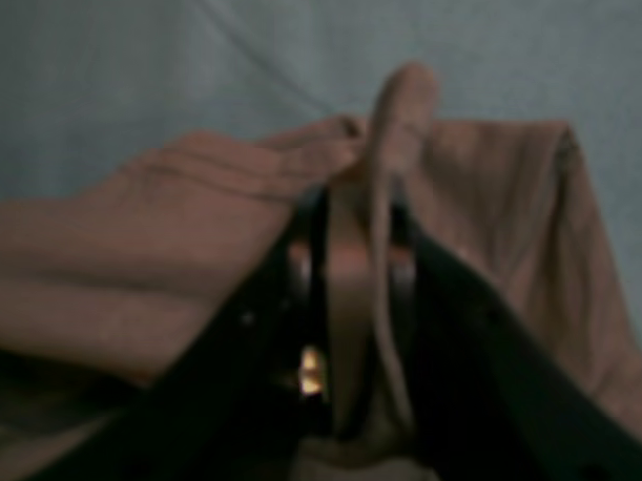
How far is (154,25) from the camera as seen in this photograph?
236 mm

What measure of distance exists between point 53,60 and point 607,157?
22.2cm

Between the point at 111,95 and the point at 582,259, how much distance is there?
18.9cm

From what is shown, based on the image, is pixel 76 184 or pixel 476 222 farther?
pixel 76 184

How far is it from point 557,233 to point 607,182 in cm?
2.3

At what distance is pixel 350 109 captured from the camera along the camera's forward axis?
0.202m

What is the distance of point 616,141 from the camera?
0.561 ft

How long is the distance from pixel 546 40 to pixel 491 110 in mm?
28

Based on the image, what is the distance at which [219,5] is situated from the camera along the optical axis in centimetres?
22.6

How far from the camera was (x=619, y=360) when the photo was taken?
0.528ft

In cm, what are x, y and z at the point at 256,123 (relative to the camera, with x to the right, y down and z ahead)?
(-2.3, -4.3, 21.6)

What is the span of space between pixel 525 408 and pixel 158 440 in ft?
0.134

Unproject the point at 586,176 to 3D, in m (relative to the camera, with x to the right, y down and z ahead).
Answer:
(0.081, -0.019, 0.170)

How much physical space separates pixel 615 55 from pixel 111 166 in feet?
0.614

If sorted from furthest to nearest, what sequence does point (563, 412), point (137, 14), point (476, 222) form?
point (137, 14) → point (476, 222) → point (563, 412)

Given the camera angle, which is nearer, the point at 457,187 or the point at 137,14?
the point at 457,187

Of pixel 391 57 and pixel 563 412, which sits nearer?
pixel 563 412

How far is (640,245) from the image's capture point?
166 millimetres

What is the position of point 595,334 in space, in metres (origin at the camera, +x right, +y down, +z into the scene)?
(0.081, 0.028, 0.162)

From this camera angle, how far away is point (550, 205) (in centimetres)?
16.8

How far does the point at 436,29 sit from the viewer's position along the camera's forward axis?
0.636 ft

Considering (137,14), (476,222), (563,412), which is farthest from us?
(137,14)

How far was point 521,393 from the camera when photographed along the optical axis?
0.066 meters
